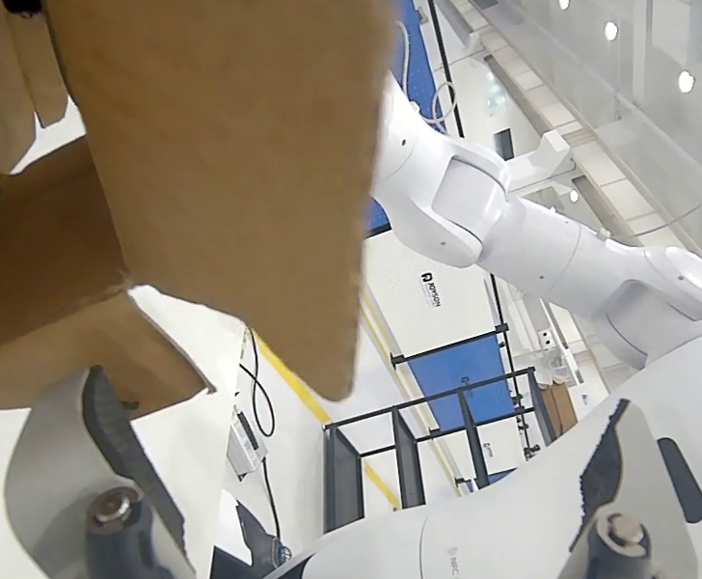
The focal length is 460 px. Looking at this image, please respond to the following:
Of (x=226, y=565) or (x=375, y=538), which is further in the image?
(x=226, y=565)

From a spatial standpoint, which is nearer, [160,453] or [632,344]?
[160,453]

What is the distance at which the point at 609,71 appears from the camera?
537.9 cm

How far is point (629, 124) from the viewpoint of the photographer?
17.022 ft

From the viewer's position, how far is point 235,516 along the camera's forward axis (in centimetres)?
83.7

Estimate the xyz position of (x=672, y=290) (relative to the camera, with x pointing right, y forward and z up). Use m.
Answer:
(0.345, 0.478, 0.002)

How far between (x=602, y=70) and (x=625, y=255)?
614.4 cm

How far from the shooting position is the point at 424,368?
387.1 cm

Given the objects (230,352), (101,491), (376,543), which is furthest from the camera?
(230,352)

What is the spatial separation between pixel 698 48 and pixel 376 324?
12.329 ft

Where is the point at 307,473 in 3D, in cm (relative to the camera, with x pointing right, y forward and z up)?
(-20.0, 196.7, -81.0)

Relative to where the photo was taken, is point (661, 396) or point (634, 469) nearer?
point (634, 469)

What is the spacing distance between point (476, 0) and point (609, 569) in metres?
7.65

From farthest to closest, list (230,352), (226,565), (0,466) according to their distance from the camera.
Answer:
(226,565) → (230,352) → (0,466)

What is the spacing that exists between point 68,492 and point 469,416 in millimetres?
2137

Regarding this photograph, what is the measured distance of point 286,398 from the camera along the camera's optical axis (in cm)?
206.3

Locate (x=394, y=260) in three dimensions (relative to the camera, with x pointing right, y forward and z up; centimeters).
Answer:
(34.2, 369.2, 22.2)

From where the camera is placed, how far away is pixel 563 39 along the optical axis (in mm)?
6044

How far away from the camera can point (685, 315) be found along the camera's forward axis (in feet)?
1.55

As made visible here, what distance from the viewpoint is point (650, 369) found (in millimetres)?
406

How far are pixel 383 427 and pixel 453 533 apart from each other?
2542mm

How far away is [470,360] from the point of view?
3789 millimetres

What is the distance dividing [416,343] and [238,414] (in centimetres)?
264.1
